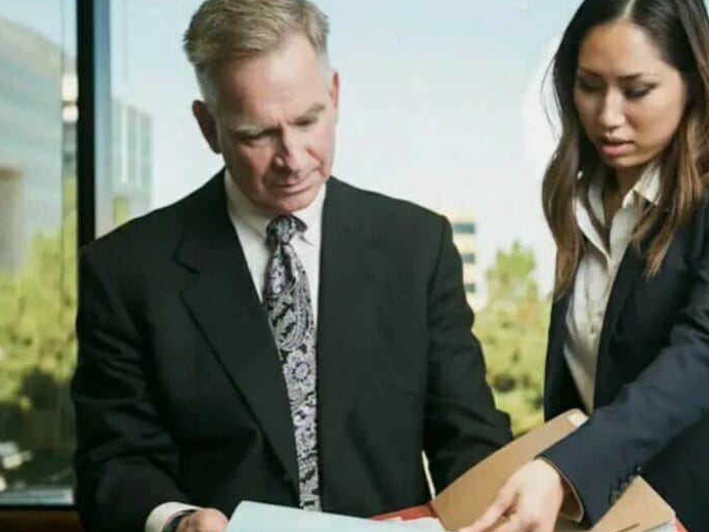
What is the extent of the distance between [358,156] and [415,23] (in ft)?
1.08

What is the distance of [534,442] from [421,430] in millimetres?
237

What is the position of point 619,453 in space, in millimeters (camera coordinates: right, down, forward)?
(282, 200, 1461)

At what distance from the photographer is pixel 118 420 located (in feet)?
5.42

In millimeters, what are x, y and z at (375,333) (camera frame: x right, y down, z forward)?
(26, 82, 1682)

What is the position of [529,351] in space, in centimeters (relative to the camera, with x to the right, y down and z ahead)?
(40, 20, 316)

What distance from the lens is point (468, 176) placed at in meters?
3.16

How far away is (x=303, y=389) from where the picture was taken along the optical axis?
5.45 feet

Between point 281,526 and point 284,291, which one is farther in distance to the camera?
point 284,291

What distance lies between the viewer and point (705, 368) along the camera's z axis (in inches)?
61.1

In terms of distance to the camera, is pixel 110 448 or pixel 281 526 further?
pixel 110 448

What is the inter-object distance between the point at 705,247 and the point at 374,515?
0.50m

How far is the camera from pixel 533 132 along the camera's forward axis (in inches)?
124

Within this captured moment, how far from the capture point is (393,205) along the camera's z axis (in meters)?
1.76

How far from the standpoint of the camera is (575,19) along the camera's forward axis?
1.71 meters

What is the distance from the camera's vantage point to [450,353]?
1.70 metres

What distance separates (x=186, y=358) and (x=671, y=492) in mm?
621

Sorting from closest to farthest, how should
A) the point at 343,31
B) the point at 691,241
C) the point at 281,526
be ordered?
1. the point at 281,526
2. the point at 691,241
3. the point at 343,31

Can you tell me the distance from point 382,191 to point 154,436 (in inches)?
60.6

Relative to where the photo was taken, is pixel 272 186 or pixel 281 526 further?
pixel 272 186

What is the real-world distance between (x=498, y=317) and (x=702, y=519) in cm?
151

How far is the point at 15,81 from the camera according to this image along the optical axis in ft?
10.9

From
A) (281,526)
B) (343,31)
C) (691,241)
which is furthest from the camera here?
(343,31)
